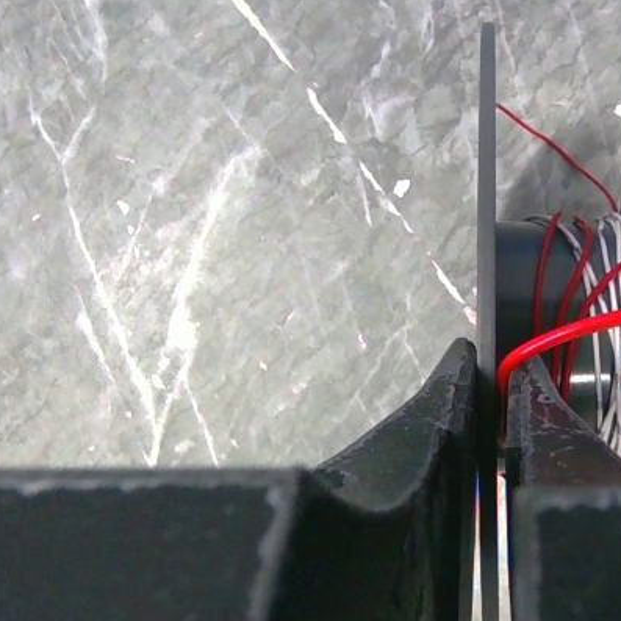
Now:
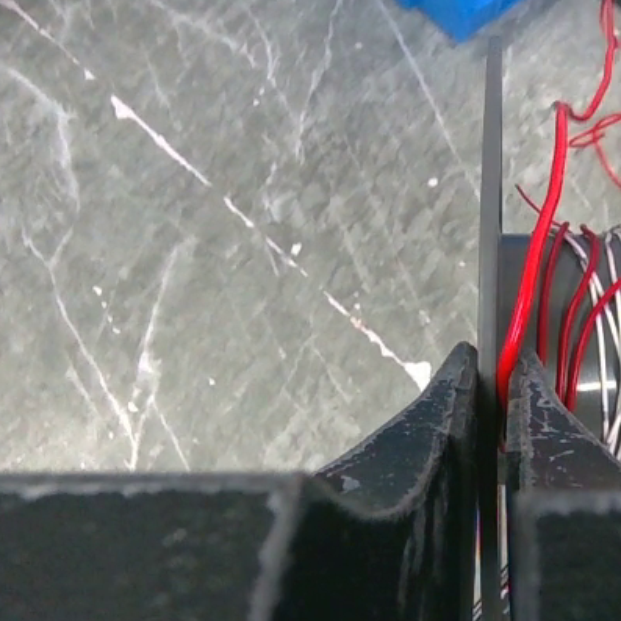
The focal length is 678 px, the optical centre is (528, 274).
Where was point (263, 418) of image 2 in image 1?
[325, 426]
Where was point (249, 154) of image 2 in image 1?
[352, 21]
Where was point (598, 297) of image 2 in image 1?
moved
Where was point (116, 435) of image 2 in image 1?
[135, 416]
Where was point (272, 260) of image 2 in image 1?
[365, 199]
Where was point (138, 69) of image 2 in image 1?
out of view
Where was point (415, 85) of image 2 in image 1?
out of view
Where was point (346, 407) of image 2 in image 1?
hidden
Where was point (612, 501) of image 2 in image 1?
on the gripper
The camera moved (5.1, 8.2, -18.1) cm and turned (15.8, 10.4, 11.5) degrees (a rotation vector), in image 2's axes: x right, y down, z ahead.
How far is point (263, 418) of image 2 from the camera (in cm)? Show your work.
Match in image 1: (325, 426)
Lens distortion: small
Corrected for the turn = (325, 426) rotated by (-15.8, -10.4, -11.5) degrees = (210, 724)
Disparity in y = 724 - 418 = 306 px
Pixels from centre = 724 - 274 = 450 px
Depth = (focal length · move down - pixels from centre · move ahead) / disparity = (678 · 8.2 - 450 · (-18.1)) / 306 = (5559.6 - (-8145)) / 306 = 13704.6 / 306 = 44.8 cm
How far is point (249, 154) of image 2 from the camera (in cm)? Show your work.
Match in image 1: (352, 21)
Lens distortion: small
Corrected for the turn = (352, 21) rotated by (-15.8, -10.4, -11.5) degrees = (197, 260)
Disparity in y = 260 - 154 = 106 px
Pixels from centre = 260 - 274 = -14 px
Depth = (focal length · move down - pixels from centre · move ahead) / disparity = (678 · 8.2 - (-14) · (-18.1)) / 106 = (5559.6 - 253.4) / 106 = 5306.2 / 106 = 50.1 cm
